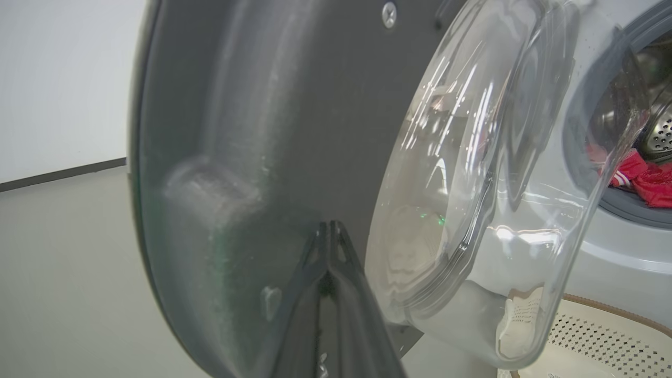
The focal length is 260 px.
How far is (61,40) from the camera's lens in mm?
925

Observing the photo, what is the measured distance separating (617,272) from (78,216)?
60.92 inches

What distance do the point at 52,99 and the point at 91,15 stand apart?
0.392 metres

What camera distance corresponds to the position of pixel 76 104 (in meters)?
1.051

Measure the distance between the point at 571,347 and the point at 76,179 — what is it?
1.890 metres

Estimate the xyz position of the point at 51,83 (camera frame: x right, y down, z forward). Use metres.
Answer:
(-1.153, -0.402, 0.974)

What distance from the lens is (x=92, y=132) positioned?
3.702 feet

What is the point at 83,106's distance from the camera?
41.92 inches

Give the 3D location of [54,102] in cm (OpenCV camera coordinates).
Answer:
(-117.5, -33.3, 101.0)

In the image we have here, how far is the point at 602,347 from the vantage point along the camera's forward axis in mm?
444

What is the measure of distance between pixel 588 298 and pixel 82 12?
171.5 centimetres

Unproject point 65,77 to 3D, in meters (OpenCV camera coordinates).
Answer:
(-1.106, -0.429, 0.989)

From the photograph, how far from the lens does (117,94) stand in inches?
43.47

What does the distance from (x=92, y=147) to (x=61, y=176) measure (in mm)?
206

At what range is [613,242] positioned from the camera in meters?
0.402

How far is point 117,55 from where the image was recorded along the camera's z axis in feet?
3.398

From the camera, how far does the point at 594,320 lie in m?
0.433

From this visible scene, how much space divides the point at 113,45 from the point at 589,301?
5.459 ft
